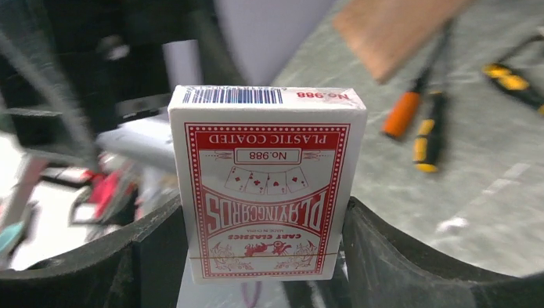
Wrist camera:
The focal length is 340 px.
Q1. how far is it the surface at column 89, row 259 to the surface at column 42, row 134
In cm, please. Digits only.
A1. 14.4

Q2. Which object lies further away from the lens, the surface at column 42, row 134 or the surface at column 459, row 24?
A2. surface at column 459, row 24

Q3. How far does the camera sit from the surface at column 252, row 135, in cm? Digits only.
A3. 11.5

Q4. For this image, is the surface at column 398, row 202 less than 20 centimetres away from the camera?
A4. no

Q5. Work out how far the surface at column 515, row 8 is from the camera's viewpoint. In cm, please. Digits only.
A5. 39.0

Q6. the camera and the surface at column 99, row 219 less than 200 centimetres apart?
A6. yes

Q7. Say the depth of the surface at column 89, row 259. In cm, please. Digits only.
A7. 7.7

